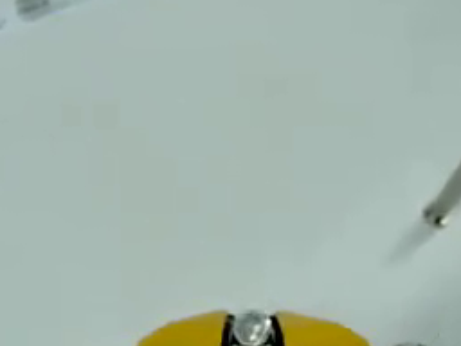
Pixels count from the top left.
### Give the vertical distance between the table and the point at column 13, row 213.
0.0 centimeters

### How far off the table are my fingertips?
4.7 centimeters

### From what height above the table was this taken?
17.1 centimeters

